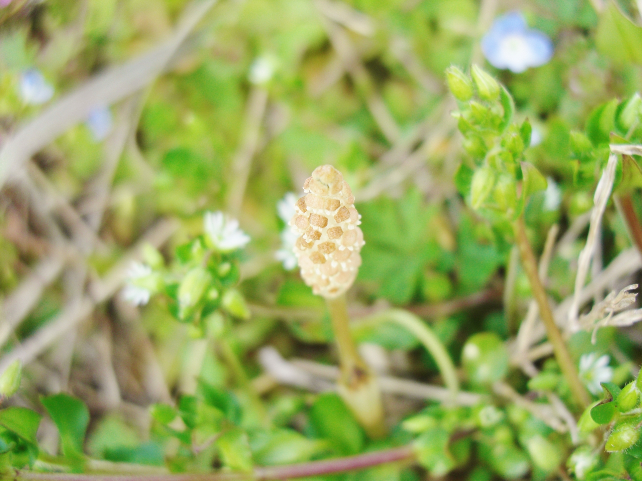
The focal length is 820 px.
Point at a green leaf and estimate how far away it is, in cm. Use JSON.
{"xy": [68, 421], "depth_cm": 14.9}
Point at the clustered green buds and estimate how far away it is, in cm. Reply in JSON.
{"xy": [492, 147], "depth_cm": 13.9}
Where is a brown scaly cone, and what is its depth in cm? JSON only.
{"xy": [334, 279], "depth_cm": 14.0}
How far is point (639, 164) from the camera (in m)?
0.141
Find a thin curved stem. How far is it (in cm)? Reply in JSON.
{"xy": [549, 317], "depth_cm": 15.0}
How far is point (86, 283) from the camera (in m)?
0.224
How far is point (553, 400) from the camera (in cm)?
15.5
